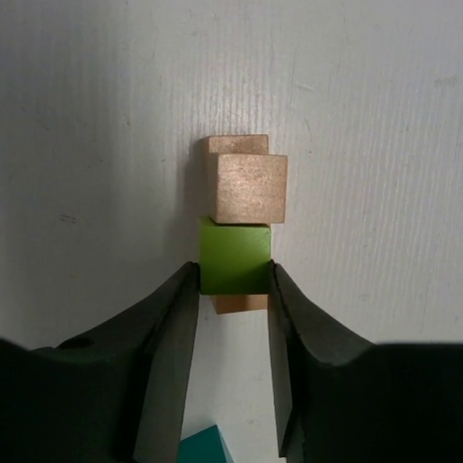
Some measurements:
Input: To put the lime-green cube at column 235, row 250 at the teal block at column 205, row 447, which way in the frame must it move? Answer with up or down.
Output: Down.
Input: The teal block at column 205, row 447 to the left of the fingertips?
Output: Yes.
